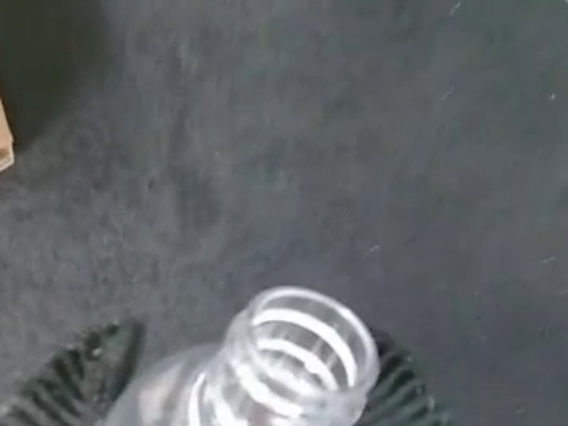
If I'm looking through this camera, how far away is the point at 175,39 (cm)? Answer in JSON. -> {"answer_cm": 19.0}
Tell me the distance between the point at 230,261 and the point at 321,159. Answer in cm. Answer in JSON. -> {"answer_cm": 3.8}
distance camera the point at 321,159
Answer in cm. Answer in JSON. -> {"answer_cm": 20.0}
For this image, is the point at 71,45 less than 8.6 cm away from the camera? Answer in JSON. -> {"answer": false}
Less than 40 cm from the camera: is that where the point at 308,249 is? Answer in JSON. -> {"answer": true}
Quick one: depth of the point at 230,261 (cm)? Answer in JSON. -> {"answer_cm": 20.5}
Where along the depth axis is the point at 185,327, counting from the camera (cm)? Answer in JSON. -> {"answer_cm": 20.8}
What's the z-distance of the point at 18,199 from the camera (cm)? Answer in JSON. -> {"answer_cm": 19.6}
